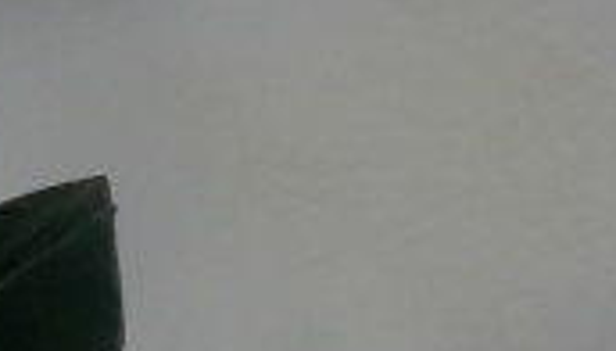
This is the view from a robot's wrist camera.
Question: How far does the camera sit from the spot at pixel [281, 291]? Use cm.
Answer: 20.4 cm

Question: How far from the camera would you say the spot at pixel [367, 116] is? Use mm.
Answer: 255 mm

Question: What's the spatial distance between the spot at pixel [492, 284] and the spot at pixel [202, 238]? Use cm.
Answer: 8.4 cm

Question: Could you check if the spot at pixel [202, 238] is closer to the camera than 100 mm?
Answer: No

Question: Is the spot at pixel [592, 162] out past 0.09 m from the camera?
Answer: Yes

